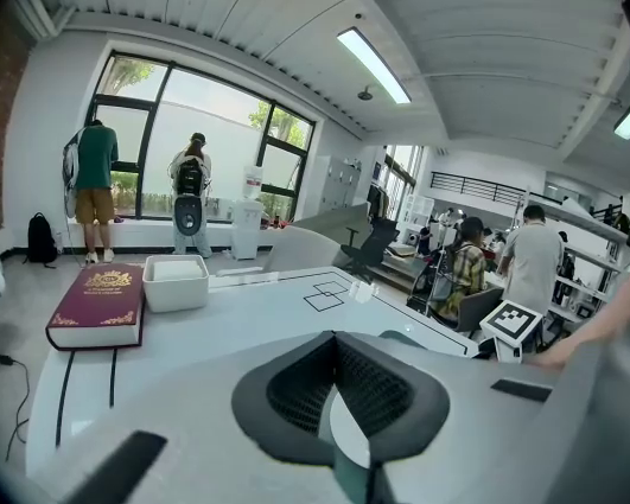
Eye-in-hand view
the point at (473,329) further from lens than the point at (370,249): No.
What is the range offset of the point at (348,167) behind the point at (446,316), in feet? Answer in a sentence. It's 6.5 feet deeper.
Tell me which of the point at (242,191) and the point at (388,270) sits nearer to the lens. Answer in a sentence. The point at (242,191) is in front.
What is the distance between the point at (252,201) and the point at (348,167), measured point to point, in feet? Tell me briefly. Roughly 6.2 feet in a straight line.
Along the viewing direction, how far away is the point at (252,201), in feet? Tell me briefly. 7.7 feet, roughly.
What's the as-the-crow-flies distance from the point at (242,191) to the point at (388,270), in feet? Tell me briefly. approx 8.7 feet
